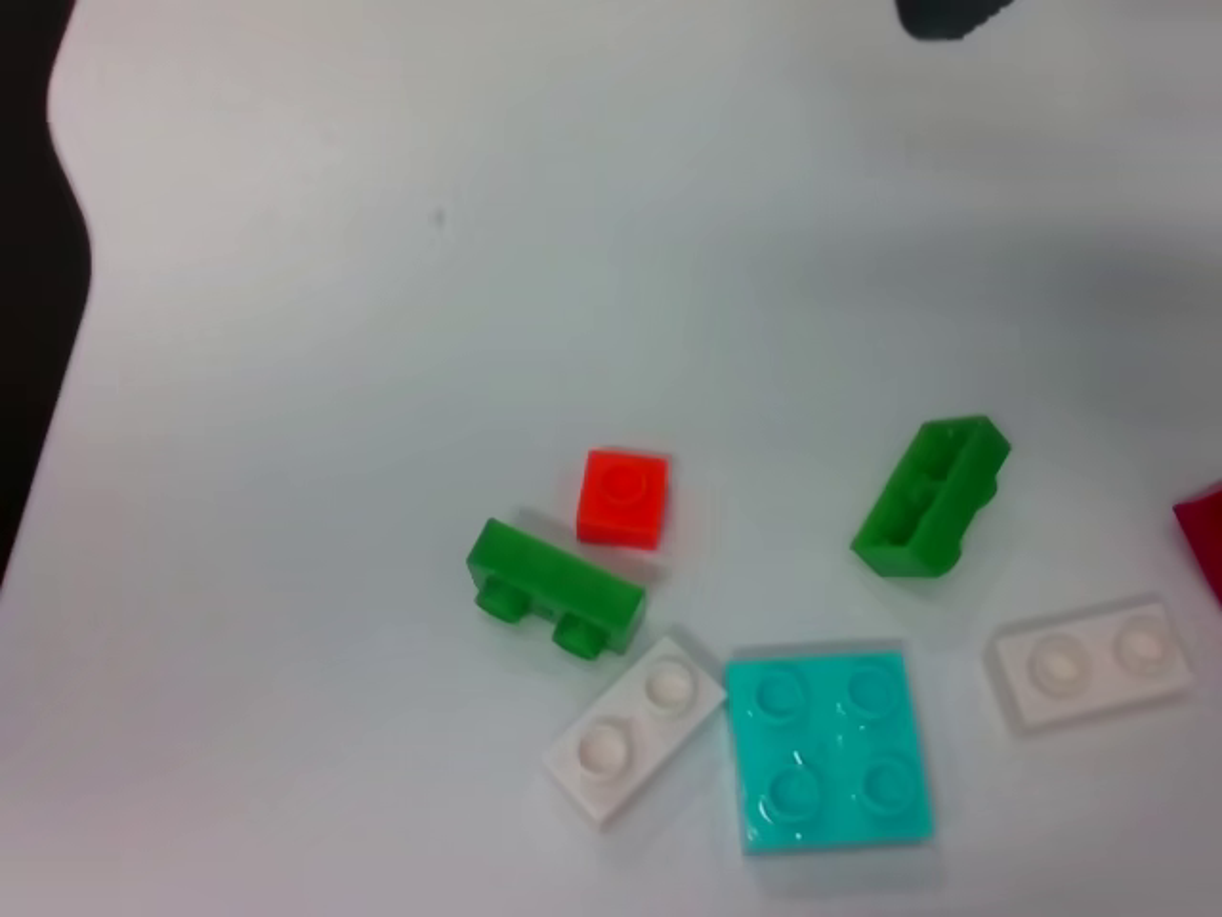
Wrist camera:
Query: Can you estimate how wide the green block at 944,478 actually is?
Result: That'd be about 1.6 centimetres.
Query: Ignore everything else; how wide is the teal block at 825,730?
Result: 3.2 centimetres, roughly.
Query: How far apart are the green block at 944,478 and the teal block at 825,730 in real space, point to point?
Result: I'd say 5.1 centimetres.
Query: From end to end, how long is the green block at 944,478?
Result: About 3.4 centimetres.
